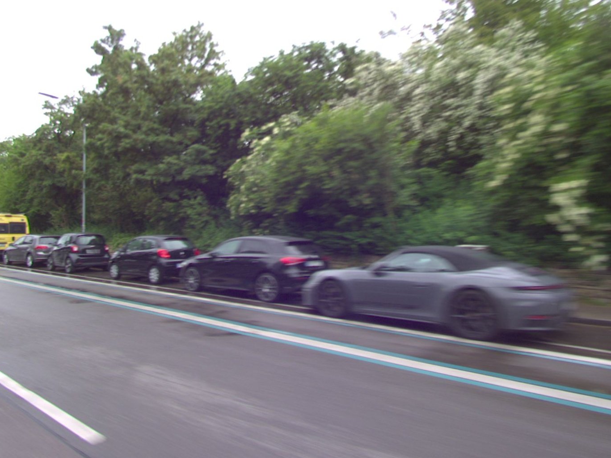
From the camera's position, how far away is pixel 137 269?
44.9 ft

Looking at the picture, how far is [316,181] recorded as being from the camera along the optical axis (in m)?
12.6

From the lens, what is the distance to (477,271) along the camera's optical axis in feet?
21.6

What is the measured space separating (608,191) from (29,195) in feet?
95.9

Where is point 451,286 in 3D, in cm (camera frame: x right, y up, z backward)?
(213, -83, -675)

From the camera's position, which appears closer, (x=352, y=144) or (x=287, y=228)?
(x=352, y=144)

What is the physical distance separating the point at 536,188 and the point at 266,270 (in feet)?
20.1

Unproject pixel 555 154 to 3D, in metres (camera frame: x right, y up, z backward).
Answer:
(5.34, 1.55, -9.93)

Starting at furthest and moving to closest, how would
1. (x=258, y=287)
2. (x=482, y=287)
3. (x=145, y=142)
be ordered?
(x=145, y=142), (x=258, y=287), (x=482, y=287)

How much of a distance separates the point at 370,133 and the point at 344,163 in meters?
1.03

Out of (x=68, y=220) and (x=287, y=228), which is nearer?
(x=287, y=228)

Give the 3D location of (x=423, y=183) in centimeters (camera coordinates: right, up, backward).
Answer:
(369, 137, -1426)

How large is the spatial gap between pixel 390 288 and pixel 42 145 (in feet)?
92.7

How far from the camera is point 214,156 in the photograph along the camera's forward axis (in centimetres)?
1931

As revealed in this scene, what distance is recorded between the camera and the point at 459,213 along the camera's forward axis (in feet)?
38.3

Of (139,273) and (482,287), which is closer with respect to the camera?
(482,287)

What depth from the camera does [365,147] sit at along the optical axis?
11952 mm

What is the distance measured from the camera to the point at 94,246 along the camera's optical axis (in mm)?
16930

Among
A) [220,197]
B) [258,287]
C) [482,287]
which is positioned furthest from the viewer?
[220,197]

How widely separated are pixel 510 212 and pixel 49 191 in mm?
27167

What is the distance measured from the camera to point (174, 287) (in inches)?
480

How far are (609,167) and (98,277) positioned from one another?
47.0 feet

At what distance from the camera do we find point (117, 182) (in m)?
22.1
